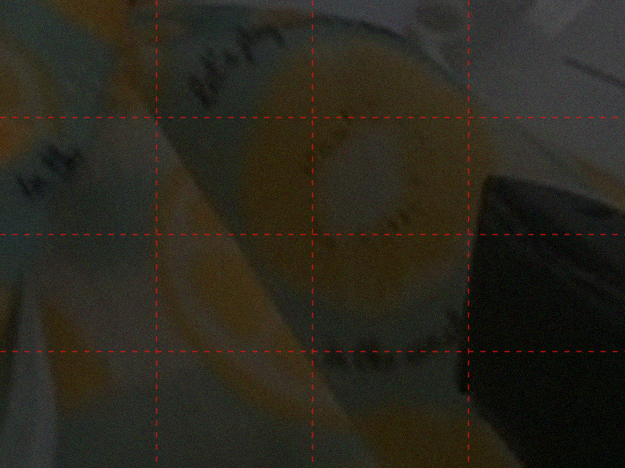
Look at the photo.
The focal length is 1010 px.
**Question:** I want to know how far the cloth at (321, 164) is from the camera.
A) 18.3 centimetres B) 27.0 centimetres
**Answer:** A

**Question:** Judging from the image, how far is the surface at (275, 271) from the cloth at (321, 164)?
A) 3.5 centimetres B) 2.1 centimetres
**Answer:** B

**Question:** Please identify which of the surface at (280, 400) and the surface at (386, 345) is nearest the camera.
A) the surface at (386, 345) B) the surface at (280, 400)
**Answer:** B

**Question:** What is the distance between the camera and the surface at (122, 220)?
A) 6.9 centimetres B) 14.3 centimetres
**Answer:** B

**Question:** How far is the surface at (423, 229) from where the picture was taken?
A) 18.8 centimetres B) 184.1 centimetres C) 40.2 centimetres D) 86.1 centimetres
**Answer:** A

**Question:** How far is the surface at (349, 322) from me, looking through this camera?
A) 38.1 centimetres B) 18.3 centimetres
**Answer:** B

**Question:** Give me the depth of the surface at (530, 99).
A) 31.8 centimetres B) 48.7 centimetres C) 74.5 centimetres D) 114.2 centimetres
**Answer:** A

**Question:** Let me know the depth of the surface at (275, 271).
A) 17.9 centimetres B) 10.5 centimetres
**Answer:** A

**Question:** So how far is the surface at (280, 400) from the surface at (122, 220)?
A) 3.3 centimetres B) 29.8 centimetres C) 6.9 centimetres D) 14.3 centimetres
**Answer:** A

